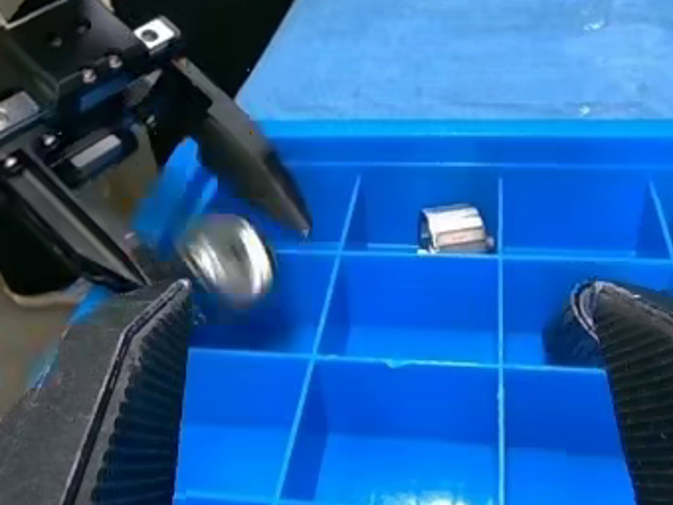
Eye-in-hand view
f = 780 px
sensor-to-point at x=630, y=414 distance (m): 0.10
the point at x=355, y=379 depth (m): 0.23
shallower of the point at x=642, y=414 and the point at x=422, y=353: point at x=642, y=414
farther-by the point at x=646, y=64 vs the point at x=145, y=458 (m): 0.38
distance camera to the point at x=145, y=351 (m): 0.08
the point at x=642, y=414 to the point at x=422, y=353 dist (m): 0.17
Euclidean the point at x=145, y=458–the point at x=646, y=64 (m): 0.44
